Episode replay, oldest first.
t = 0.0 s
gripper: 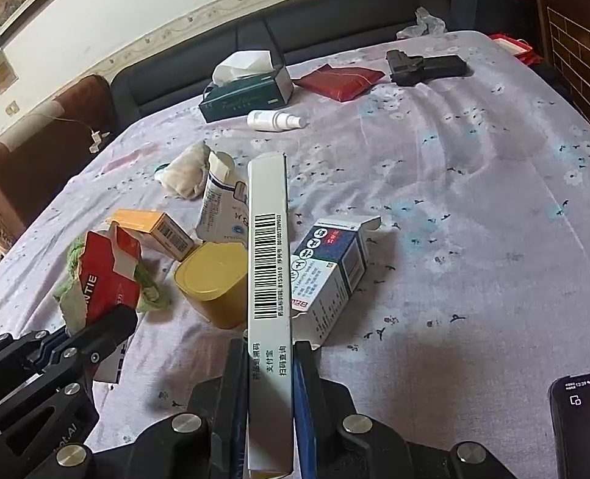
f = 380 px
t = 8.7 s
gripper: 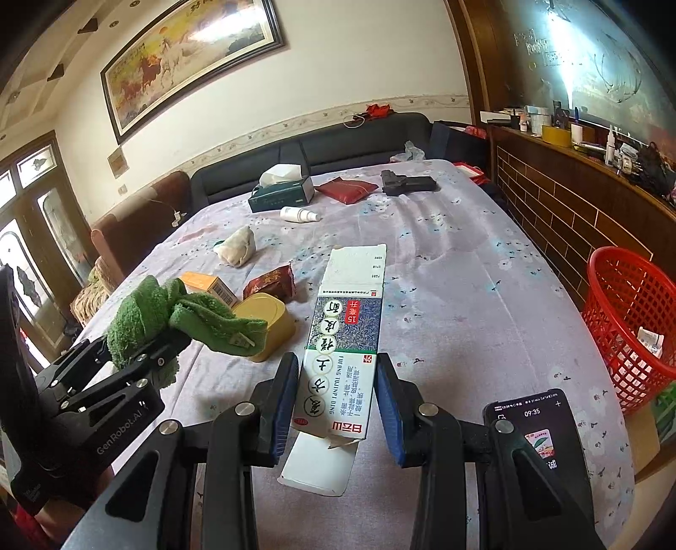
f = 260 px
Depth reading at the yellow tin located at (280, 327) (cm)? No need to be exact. 25
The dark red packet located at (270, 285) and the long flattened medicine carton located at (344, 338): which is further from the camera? dark red packet
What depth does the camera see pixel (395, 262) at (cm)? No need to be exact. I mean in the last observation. 32
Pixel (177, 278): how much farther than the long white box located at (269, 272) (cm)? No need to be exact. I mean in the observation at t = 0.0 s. 15
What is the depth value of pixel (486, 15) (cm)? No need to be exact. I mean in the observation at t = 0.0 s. 101
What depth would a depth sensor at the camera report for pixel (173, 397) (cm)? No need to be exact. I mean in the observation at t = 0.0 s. 22
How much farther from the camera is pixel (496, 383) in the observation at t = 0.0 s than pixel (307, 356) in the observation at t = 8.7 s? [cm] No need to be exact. 5
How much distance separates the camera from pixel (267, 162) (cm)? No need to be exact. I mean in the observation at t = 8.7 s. 152
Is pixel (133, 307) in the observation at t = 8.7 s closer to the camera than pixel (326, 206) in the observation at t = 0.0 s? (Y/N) Y
